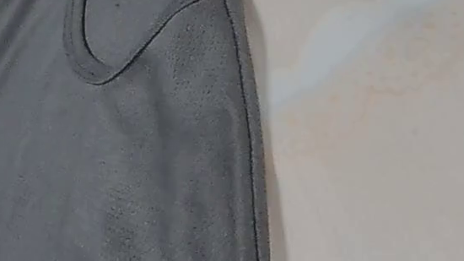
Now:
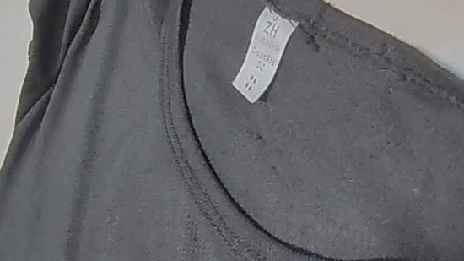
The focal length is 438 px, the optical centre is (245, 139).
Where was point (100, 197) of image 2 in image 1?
[16, 44]
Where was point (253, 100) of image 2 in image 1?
out of view
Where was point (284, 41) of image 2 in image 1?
out of view
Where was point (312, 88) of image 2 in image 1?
out of view
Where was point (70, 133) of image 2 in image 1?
[14, 4]
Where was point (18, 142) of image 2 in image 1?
out of view
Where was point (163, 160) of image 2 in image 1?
[61, 17]
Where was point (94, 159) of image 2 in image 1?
[23, 20]
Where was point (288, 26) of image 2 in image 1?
out of view
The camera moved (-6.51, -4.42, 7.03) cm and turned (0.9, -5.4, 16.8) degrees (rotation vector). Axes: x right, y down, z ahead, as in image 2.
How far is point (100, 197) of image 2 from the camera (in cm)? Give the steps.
Same point in image 1: (16, 44)
Lens distortion: too large to triangulate
Estimated depth ~ 20.8 cm
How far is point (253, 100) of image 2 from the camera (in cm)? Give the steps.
Same point in image 1: out of view, so can't triangulate
Estimated depth ~ 14.9 cm
